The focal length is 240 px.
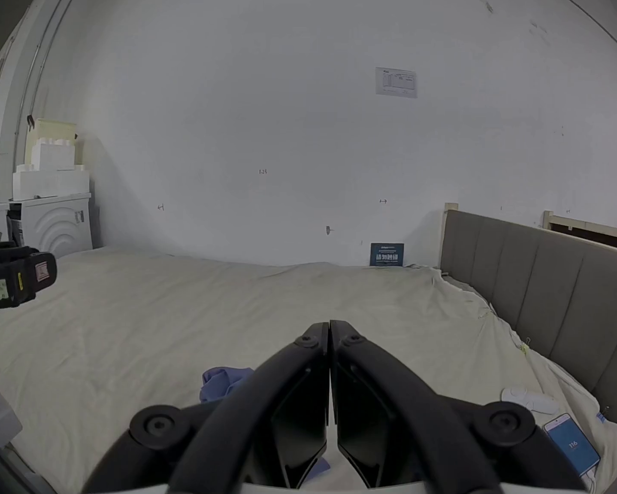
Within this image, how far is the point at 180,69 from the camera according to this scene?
106.3cm

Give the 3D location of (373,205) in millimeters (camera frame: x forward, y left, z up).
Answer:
(1167, -324, 204)

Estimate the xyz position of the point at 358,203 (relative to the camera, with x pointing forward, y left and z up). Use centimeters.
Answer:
(117.2, -24.4, 21.3)

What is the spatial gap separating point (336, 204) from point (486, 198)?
86.0cm

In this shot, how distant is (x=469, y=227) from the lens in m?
0.82

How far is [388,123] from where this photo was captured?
1.06m

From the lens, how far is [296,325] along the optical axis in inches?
26.41

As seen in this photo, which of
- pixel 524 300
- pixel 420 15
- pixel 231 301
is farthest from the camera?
pixel 420 15

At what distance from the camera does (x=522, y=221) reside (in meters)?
1.10

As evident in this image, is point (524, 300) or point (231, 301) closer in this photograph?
point (524, 300)

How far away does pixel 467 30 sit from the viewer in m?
0.84

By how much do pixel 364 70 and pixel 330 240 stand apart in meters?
0.91

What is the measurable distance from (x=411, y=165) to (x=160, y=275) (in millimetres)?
1295

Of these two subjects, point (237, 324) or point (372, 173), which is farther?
point (372, 173)

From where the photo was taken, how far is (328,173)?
1150mm

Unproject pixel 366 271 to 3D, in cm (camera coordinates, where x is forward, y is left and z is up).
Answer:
(110.3, -26.4, -11.4)

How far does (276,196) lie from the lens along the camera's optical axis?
1197 mm

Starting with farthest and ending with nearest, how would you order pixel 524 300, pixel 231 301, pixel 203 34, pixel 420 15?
1. pixel 203 34
2. pixel 420 15
3. pixel 231 301
4. pixel 524 300

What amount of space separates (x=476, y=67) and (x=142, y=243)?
2301mm

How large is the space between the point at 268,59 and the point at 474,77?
118.0cm

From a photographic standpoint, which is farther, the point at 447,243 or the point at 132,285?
the point at 447,243

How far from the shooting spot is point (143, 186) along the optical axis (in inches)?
49.15

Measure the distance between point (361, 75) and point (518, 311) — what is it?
122.8cm
